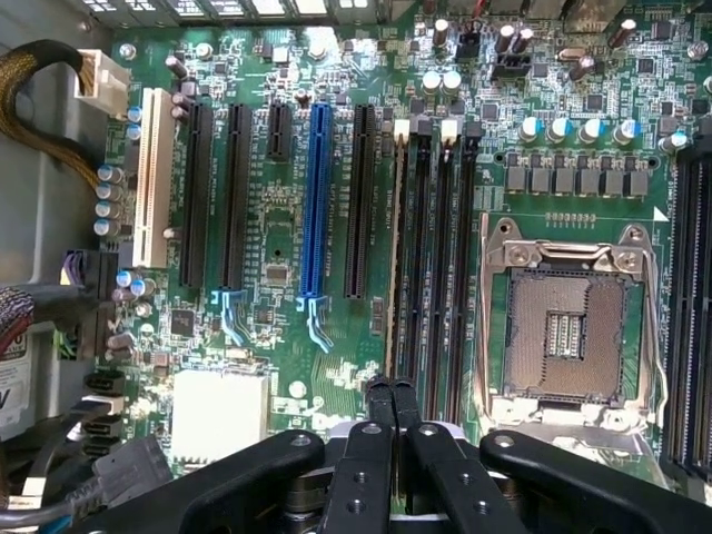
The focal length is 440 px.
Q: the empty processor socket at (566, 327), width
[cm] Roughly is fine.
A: 5 centimeters
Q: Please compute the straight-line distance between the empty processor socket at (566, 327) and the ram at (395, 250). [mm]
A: 84 millimeters
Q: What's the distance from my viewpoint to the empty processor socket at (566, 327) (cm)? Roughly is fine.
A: 19 centimeters
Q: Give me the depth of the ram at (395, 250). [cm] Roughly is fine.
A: 20 centimeters
